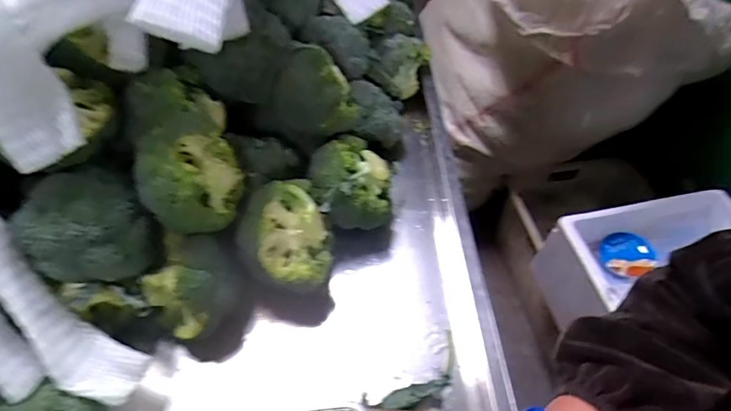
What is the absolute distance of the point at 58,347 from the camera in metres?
0.43

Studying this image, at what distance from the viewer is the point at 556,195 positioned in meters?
1.46

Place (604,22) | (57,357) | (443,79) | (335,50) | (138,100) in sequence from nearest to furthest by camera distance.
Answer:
(57,357) → (138,100) → (335,50) → (604,22) → (443,79)

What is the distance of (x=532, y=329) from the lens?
1.38m

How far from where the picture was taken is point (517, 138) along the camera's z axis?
1.10 meters

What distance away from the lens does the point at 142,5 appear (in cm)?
35.2

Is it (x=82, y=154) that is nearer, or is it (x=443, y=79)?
(x=82, y=154)

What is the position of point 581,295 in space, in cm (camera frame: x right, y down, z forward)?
(46.3, 19.3, 98.6)

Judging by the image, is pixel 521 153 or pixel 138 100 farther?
pixel 521 153

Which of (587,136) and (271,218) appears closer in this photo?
(271,218)

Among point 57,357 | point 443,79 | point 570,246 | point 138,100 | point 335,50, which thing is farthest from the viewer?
point 443,79

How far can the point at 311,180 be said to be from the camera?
564mm

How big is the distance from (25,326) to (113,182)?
0.491 feet

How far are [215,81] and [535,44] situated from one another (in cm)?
67.9

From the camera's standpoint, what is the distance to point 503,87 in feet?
3.69

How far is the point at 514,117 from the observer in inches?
41.38

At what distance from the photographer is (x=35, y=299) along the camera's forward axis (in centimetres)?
44.1

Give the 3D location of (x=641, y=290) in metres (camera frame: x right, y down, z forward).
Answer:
(0.215, 0.066, 0.358)

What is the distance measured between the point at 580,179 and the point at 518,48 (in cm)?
57.9

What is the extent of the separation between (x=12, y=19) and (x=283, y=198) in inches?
11.19

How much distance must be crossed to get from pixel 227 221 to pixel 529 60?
2.717 ft

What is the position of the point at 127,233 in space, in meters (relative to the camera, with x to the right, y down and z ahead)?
(-0.235, 0.028, 0.454)

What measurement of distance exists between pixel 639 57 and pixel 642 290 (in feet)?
2.13
